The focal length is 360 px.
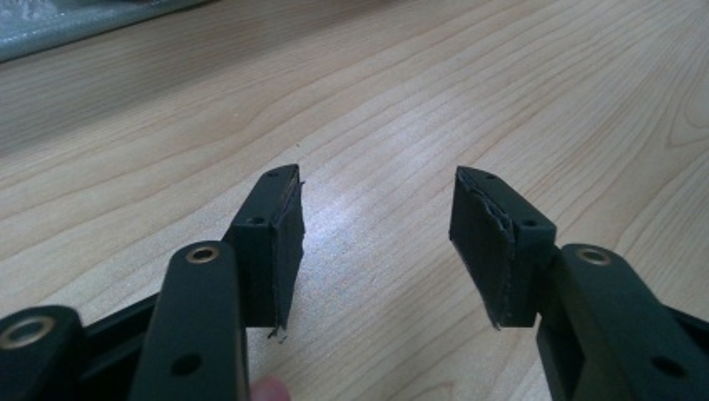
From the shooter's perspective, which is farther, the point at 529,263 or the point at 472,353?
the point at 472,353

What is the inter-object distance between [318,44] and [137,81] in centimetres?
8.4

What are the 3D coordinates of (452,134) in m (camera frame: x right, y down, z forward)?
(0.046, -0.031, 0.169)

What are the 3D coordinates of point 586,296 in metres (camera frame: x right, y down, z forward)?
(0.039, 0.016, 0.061)

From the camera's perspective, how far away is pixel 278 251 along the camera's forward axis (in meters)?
0.080

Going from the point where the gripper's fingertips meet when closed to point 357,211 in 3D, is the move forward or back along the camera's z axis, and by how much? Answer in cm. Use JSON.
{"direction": "forward", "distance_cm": 3.4}

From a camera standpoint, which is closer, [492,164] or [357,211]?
[357,211]

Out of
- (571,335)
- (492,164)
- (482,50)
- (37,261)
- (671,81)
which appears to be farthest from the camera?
(671,81)

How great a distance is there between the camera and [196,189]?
0.134 meters

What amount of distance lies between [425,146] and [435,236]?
4.3 cm

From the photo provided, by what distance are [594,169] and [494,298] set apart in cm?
12.9

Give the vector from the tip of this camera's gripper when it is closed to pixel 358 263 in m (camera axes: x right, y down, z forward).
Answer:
(-0.003, 0.027, 0.025)

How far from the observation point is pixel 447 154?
16.3 centimetres

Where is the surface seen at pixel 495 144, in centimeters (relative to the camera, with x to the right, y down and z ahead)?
(6.7, -2.7, 17.1)

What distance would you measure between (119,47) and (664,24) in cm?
34.0

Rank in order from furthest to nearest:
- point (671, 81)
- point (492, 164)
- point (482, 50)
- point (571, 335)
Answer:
point (671, 81)
point (482, 50)
point (492, 164)
point (571, 335)

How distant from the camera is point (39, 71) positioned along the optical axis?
0.145 metres

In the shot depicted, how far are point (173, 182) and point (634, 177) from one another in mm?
210

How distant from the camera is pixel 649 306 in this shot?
0.195ft

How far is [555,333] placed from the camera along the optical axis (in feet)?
0.234

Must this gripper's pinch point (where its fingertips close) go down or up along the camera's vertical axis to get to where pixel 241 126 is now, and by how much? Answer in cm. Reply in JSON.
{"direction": "up", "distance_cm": 2.6}

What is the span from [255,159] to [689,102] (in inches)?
9.97

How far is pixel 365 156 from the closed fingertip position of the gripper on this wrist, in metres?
0.049

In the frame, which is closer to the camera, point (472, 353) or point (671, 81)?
point (472, 353)

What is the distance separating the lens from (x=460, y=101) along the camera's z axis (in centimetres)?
18.1

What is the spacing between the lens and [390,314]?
0.412ft

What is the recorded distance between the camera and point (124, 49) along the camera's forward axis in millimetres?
158
